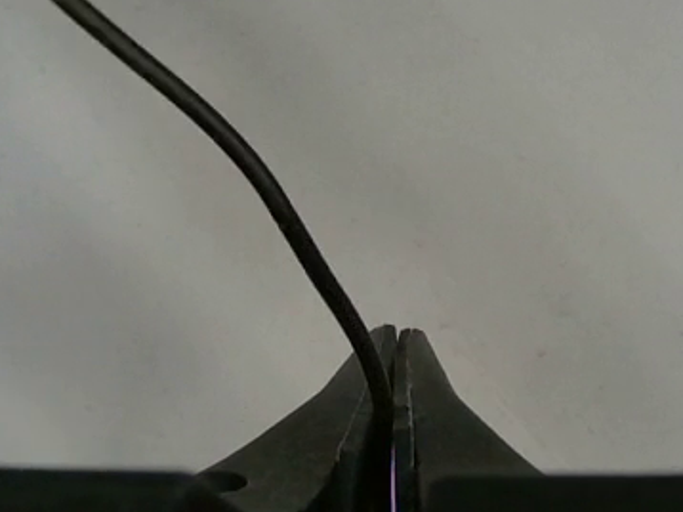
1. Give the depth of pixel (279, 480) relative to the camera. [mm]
77 mm.
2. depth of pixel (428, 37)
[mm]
383 mm.
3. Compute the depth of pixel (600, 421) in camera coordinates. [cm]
33 cm.
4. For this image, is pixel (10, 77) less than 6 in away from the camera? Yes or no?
No.
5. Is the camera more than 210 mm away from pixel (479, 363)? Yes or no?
Yes.
